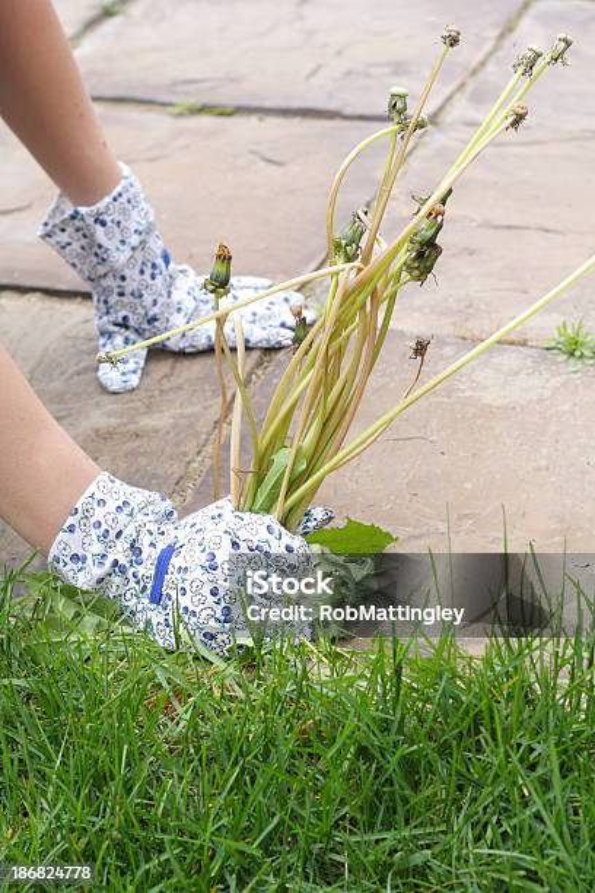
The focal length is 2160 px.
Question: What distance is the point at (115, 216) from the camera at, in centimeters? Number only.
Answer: 173.7

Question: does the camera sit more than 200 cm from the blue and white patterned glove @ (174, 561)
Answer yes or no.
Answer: no

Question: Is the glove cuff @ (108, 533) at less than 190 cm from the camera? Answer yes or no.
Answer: yes

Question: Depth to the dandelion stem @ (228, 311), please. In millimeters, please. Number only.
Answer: 1347

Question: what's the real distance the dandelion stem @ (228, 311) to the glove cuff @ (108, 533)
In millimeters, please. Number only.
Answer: 204

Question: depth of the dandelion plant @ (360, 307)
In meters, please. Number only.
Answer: 1.420

